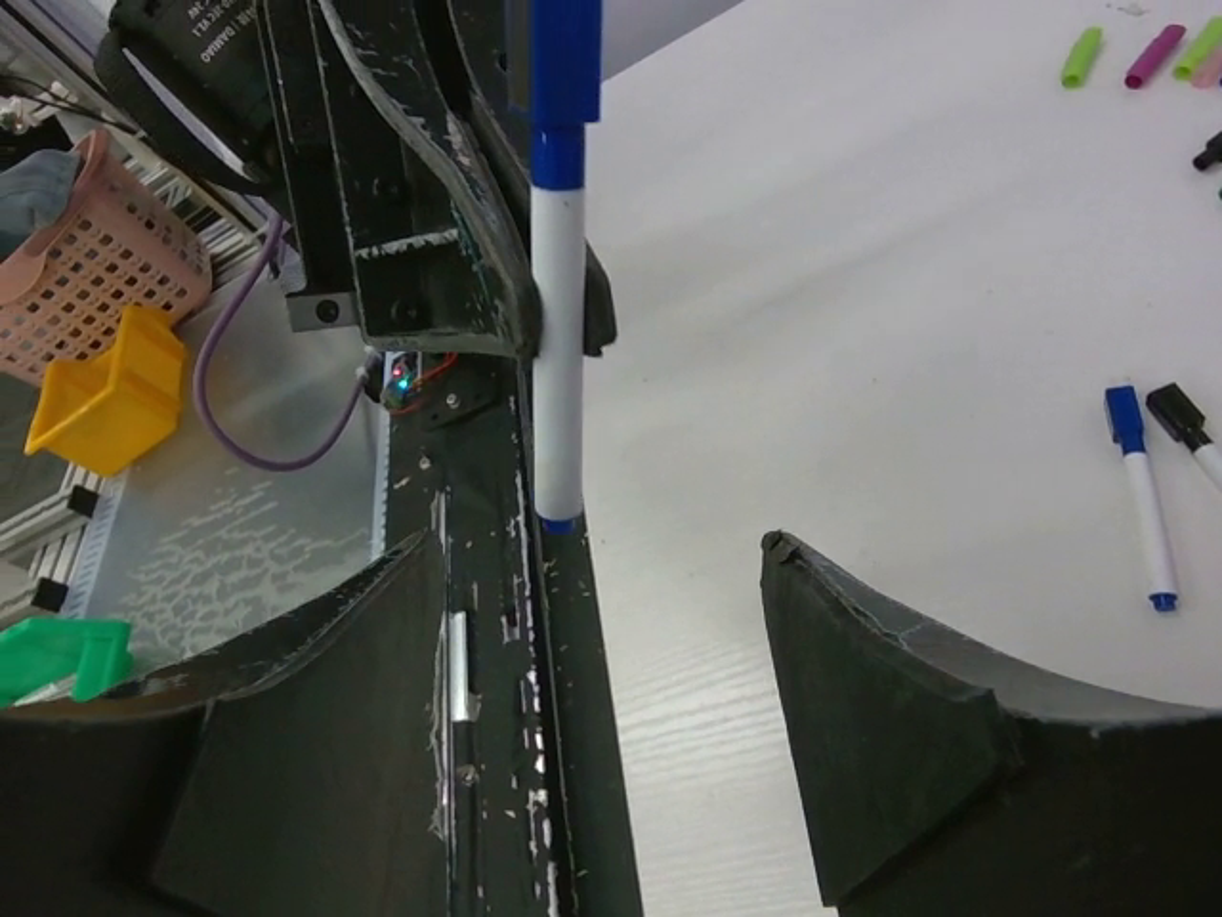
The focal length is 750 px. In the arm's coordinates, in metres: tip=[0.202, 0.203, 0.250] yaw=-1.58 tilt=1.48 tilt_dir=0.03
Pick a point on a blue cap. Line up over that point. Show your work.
Blue cap: at (1121, 402)
Where the gripper would land: (839, 767)
Error right in the image ≈ 0.158 m
Error up in the image ≈ 0.142 m
Image right, in the arm's axes = (cos(yaw), sin(yaw)) = (cos(-1.58), sin(-1.58)) = (-0.009, -1.000)
Image up, in the arm's axes = (-sin(yaw), cos(yaw)) = (1.000, -0.009)
Move = error right × image right + error up × image up = 0.158 × (-0.009, -1.000) + 0.142 × (1.000, -0.009) = (0.141, -0.159) m
Target = tip + move = (0.202, 0.203) + (0.141, -0.159) = (0.343, 0.044) m
Length of the move = √(0.141² + (-0.159)²) = 0.213 m
Lined up before moving (within 0.02 m)? 0.213 ≥ 0.02, so no
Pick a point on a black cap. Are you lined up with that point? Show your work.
Black cap: at (1173, 409)
Where the gripper would land: (839, 767)
Error right in the image ≈ 0.175 m
Error up in the image ≈ 0.132 m
Image right, in the arm's axes = (cos(yaw), sin(yaw)) = (cos(-1.58), sin(-1.58)) = (-0.009, -1.000)
Image up, in the arm's axes = (-sin(yaw), cos(yaw)) = (1.000, -0.009)
Move = error right × image right + error up × image up = 0.175 × (-0.009, -1.000) + 0.132 × (1.000, -0.009) = (0.130, -0.176) m
Target = tip + move = (0.202, 0.203) + (0.130, -0.176) = (0.332, 0.027) m
Length of the move = √(0.130² + (-0.176)²) = 0.219 m
Lined up (within 0.02 m)? 0.219 ≥ 0.02, so no
